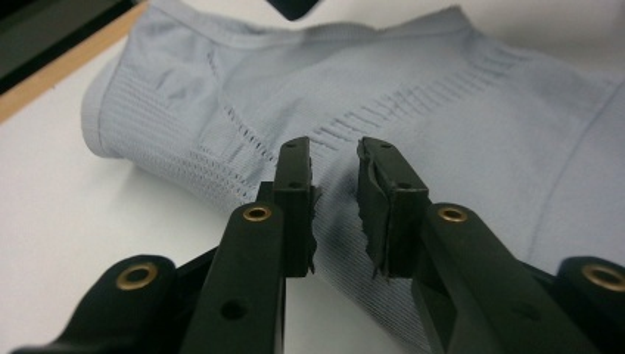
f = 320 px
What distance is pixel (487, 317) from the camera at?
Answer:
4.8 cm.
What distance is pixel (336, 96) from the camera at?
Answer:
15.3 cm.
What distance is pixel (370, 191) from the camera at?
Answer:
9.0 cm.
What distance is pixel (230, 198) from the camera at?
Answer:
13.4 cm.
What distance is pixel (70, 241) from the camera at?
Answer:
17.9 cm.
